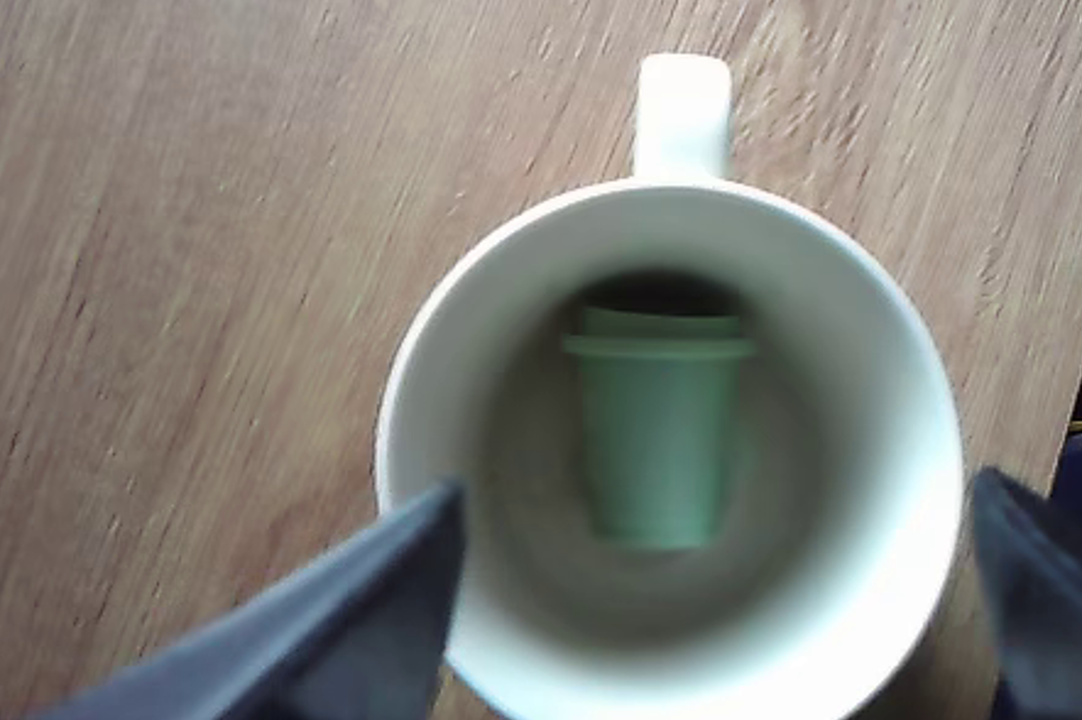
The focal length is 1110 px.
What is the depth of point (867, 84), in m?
0.25
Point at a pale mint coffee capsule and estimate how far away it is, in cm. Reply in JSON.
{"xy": [657, 437], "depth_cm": 20.3}
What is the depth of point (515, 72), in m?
0.25
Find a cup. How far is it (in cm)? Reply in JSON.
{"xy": [880, 375], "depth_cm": 17.5}
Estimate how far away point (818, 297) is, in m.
0.18
